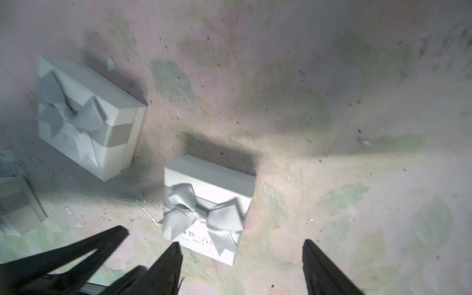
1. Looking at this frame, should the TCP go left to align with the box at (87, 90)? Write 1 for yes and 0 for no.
1
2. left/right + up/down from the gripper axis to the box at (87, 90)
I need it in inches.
4.7 inches left, then 2.8 inches up.
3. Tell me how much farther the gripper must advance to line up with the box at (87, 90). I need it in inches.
2.8 inches.
